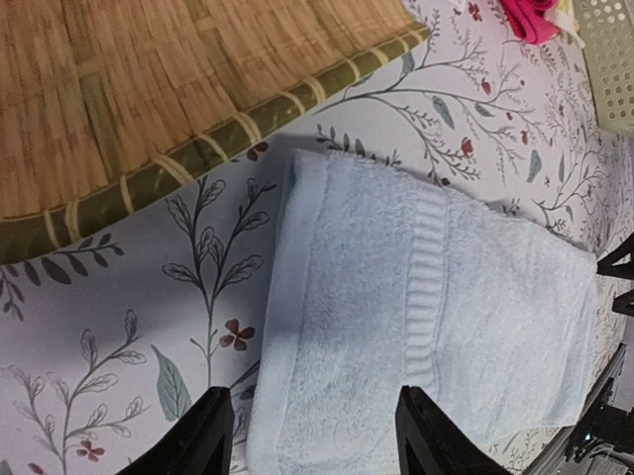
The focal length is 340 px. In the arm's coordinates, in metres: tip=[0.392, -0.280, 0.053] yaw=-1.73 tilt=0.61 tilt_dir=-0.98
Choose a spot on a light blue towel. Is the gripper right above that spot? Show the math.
Light blue towel: pixel (406, 284)
Where the gripper would land: (275, 363)
Offset right in the image ~ 0.062 m
Offset up in the image ~ 0.026 m
Image right, in the arm's axes = (cos(yaw), sin(yaw)) = (cos(-1.73), sin(-1.73)) = (-0.159, -0.987)
Image up, in the arm's axes = (-sin(yaw), cos(yaw)) = (0.987, -0.159)
Move = offset right * image right + offset up * image up = 0.062 * (-0.159, -0.987) + 0.026 * (0.987, -0.159) = (0.016, -0.065) m
New position = tip + move = (0.392, -0.280) + (0.016, -0.065) = (0.408, -0.345) m
Distance to move = sqrt(0.016**2 + (-0.065)**2) = 0.067 m
Lined up (within 0.02 m)? 0.067 >= 0.02, so no
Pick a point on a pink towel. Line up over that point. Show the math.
Pink towel: pixel (525, 14)
Where the gripper would land: (275, 363)
Offset right in the image ~ 0.207 m
Offset up in the image ~ 0.225 m
Image right, in the arm's axes = (cos(yaw), sin(yaw)) = (cos(-1.73), sin(-1.73)) = (-0.159, -0.987)
Image up, in the arm's axes = (-sin(yaw), cos(yaw)) = (0.987, -0.159)
Move = offset right * image right + offset up * image up = 0.207 * (-0.159, -0.987) + 0.225 * (0.987, -0.159) = (0.189, -0.240) m
New position = tip + move = (0.392, -0.280) + (0.189, -0.240) = (0.581, -0.520) m
Distance to move = sqrt(0.189**2 + (-0.240)**2) = 0.305 m
Already lined up (within 0.02 m)? 0.305 >= 0.02, so no
